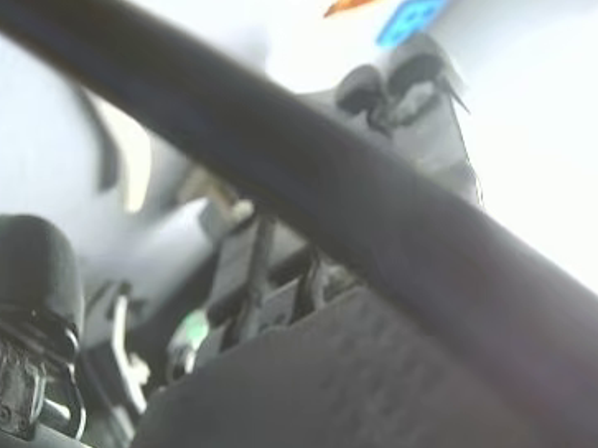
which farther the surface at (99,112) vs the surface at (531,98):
the surface at (531,98)
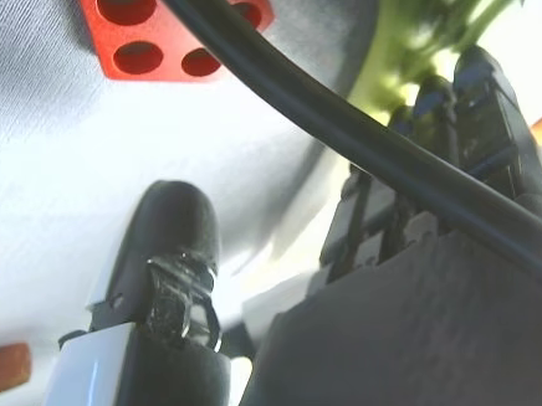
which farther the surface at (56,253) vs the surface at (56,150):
the surface at (56,253)
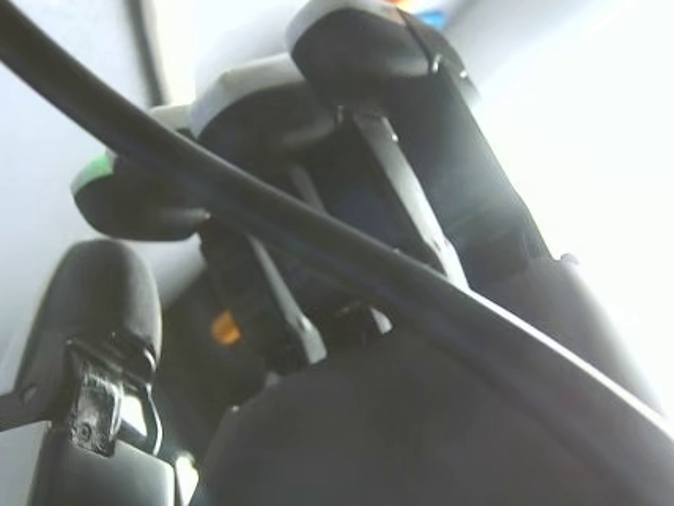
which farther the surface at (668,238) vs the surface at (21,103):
the surface at (668,238)
